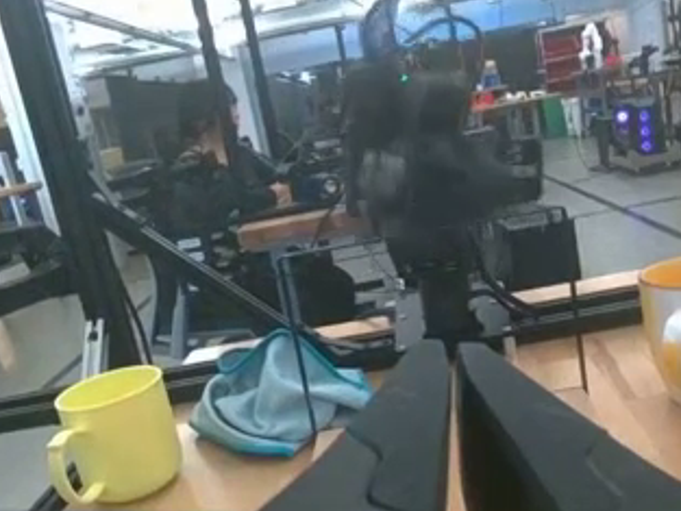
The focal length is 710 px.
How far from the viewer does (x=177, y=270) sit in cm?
74.6

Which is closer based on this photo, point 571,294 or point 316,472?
point 316,472

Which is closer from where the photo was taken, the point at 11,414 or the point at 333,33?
the point at 11,414

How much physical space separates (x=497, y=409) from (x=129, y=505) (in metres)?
0.548

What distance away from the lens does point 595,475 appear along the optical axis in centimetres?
6.6

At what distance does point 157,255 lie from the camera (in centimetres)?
74.0

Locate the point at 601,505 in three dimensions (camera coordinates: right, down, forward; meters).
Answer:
(0.023, 0.022, 0.060)

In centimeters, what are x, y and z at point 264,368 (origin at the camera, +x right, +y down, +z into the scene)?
(-6.7, 10.1, 63.6)

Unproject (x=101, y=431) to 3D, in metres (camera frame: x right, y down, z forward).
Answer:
(-0.185, 0.137, 0.556)

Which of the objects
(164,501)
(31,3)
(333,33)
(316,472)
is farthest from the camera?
(333,33)

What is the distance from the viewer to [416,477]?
0.066 m

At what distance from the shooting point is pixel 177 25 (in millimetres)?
4395

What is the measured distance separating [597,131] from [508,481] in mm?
5102

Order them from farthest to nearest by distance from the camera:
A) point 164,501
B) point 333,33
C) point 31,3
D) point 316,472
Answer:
point 333,33, point 31,3, point 164,501, point 316,472

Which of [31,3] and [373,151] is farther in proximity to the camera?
[31,3]

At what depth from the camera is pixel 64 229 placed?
2.390 ft

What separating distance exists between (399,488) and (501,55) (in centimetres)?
495.3

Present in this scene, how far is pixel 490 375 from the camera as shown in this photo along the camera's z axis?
0.094m

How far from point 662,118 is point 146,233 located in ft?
15.669

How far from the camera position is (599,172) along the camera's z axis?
4819 millimetres

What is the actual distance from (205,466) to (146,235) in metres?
0.254

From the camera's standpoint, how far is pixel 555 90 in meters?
4.741

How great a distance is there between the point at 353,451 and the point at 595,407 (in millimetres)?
548
